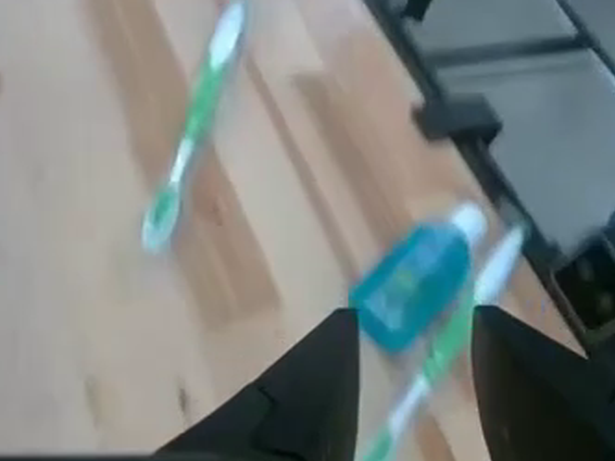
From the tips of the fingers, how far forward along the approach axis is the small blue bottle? approximately 6.3 inches
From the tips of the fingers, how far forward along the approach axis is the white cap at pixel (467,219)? approximately 8.2 inches
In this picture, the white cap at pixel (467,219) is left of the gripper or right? right
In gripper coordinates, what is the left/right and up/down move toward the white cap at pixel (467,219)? right 1.7 inches, then down 2.0 inches
